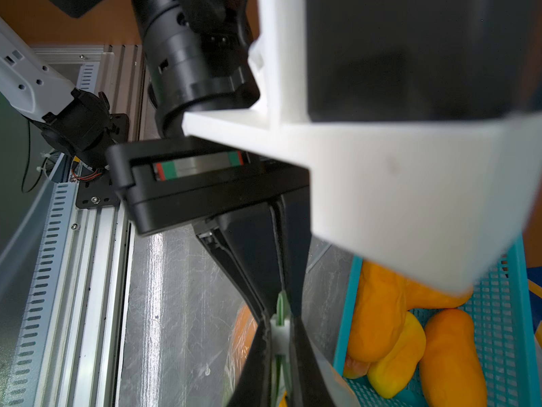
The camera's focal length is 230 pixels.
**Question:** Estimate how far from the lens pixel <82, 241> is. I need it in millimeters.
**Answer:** It's roughly 411 millimeters from the lens.

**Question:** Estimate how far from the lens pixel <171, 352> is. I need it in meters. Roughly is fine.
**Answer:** Close to 0.36 meters.

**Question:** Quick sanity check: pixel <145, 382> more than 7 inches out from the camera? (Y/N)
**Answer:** Y

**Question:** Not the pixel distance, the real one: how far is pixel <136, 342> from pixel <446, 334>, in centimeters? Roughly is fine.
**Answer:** roughly 48 centimeters

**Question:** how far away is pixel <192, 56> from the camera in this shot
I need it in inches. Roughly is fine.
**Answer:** 4 inches or so.

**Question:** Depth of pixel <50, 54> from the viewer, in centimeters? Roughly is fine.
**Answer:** Somewhere near 55 centimeters.

